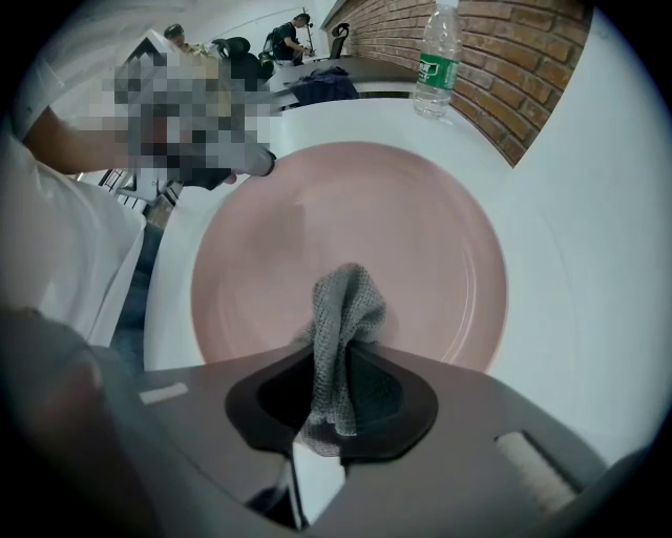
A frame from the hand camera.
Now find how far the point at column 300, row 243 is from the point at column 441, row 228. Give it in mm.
Approximately 122 millimetres
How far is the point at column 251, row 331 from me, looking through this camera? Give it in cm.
Approximately 11.8 centimetres
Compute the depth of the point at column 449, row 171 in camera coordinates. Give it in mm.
Approximately 160 millimetres
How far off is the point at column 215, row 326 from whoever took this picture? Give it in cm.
Approximately 11.7 centimetres
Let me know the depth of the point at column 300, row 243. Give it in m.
Approximately 0.145 metres
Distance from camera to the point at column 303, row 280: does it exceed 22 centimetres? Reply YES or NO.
NO
